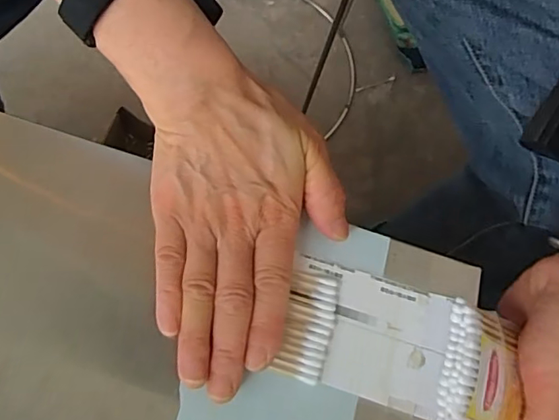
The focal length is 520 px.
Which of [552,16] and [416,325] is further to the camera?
[552,16]

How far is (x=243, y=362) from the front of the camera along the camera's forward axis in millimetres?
275

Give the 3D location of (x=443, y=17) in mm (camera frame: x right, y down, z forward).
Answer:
(115, -139, 379)

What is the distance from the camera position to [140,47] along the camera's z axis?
0.843ft

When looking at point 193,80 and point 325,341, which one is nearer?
point 193,80

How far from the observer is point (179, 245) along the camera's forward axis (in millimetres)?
282

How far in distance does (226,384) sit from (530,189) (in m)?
0.268

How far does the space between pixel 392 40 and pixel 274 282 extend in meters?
0.720

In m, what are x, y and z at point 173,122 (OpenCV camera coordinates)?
(-0.058, -0.047, 0.271)

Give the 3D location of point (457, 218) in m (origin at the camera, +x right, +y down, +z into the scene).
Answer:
(0.153, 0.003, 0.499)

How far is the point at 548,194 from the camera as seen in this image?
1.328 feet

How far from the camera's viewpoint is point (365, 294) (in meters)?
0.309

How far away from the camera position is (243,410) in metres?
0.283

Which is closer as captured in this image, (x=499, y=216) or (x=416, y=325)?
(x=416, y=325)

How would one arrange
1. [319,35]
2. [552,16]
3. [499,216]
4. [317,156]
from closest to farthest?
[317,156] < [552,16] < [499,216] < [319,35]

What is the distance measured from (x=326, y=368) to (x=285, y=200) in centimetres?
9.0

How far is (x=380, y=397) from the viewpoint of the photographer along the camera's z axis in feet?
0.976

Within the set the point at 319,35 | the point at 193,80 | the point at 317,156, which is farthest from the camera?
the point at 319,35

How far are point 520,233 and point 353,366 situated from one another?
22.6cm

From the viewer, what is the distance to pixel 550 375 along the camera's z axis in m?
0.302

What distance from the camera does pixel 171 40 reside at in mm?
254

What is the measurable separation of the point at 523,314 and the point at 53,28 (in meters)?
0.778

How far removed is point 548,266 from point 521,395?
74mm
